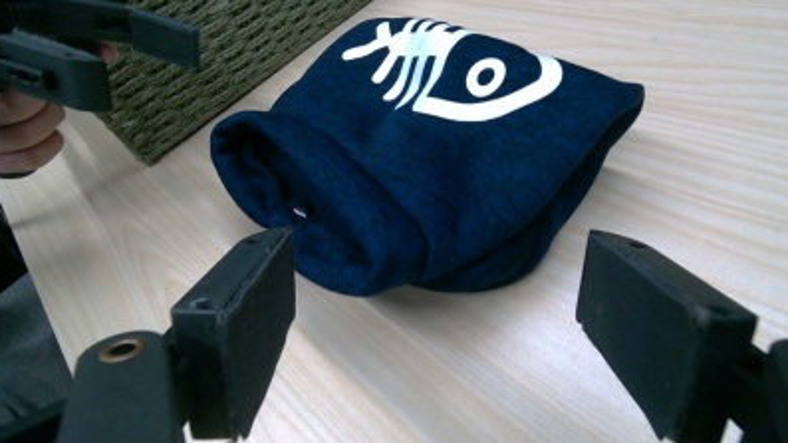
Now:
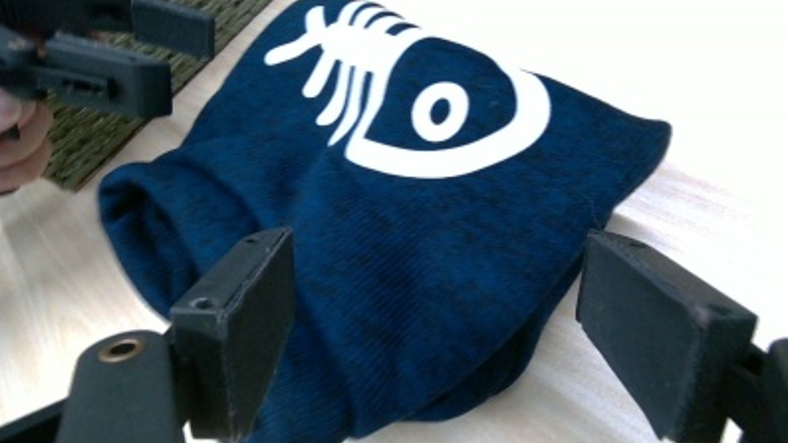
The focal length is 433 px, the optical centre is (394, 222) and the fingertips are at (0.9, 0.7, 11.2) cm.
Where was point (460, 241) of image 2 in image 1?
[499, 156]
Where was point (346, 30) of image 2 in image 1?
[408, 36]
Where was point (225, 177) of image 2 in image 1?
[316, 125]
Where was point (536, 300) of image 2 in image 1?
[557, 185]
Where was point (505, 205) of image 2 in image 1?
[532, 130]
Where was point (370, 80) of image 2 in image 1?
[432, 61]
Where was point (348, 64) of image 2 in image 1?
[410, 57]
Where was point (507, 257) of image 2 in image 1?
[534, 158]
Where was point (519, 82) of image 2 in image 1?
[541, 57]
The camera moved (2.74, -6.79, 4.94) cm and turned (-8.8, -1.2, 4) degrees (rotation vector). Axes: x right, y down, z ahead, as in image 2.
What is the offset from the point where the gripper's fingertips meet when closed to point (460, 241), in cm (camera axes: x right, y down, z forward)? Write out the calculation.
In image 1: (499, 156)
Lens distortion: small
Without the rotation = (499, 156) rotated by (8.8, 1.2, -4) degrees = (505, 77)
Disparity in y = 77 − 241 = -164 px
Pixels from centre = 77 − 222 = -145 px
Depth = (focal length × move down − pixels from centre × move ahead) ÷ disparity = (433 × (-6.79) − (-145) × 4.94) ÷ (-164) = (-2940.07 − (-716.3)) ÷ (-164) = -2223.77 ÷ (-164) = 13.6 cm
Right of the camera = (x − centre x) × depth ÷ focal length = (460 − 394) × 13.6 ÷ 433 = 2.1 cm
Down from the camera = (y − centre y) × depth ÷ focal length = (241 − 222) × 13.6 ÷ 433 = 0.6 cm
From the fingertips = (right, down, depth) − fingertips = (2.1, 0.6, 13.6) − (0.9, 0.7, 11.2) = (1.2, -0.1, 2.4) cm
Between the fingers? no
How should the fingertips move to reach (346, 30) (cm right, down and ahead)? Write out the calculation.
In image 1: (408, 36)
Lens distortion: small
Without the rotation = (408, 36) rotated by (8.8, 1.2, -4) degrees = (402, -50)
Disparity in y = -50 − 30 = -80 px
Pixels from centre = -50 − 222 = -272 px
Depth = (focal length × move down − pixels from centre × move ahead) ÷ disparity = (433 × (-6.79) − (-272) × 4.94) ÷ (-80) = (-2940.07 − (-1343.68)) ÷ (-80) = -1596.39 ÷ (-80) = 20.0 cm
Right of the camera = (x − centre x) × depth ÷ focal length = (346 − 394) × 20.0 ÷ 433 = -2.2 cm
Down from the camera = (y − centre y) × depth ÷ focal length = (30 − 222) × 20.0 ÷ 433 = -8.9 cm
From the fingertips = (right, down, depth) − fingertips = (-2.2, -8.9, 20.0) − (0.9, 0.7, 11.2) = (-3.1, -9.6, 8.8) cm
Between the fingers? no
